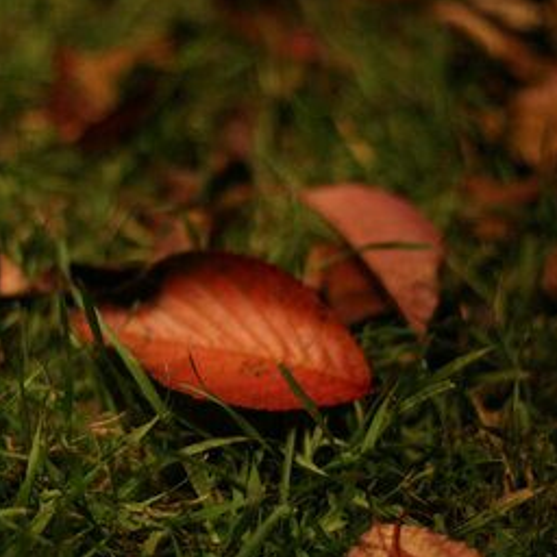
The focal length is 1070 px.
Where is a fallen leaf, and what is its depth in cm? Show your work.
Pixel: (236, 333)
Opposite edges: (77, 316), (368, 368)
Size in the image = √((368 − 77)² + (368 − 316)²) = 296 px
True size ≈ 7.6 cm
Distance from the camera = focal length × true size ÷ size in the image = 1070 × 7.6 ÷ 296 = 27.5 cm
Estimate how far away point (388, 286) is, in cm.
29.6
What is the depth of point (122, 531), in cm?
26.7
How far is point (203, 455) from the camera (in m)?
0.28
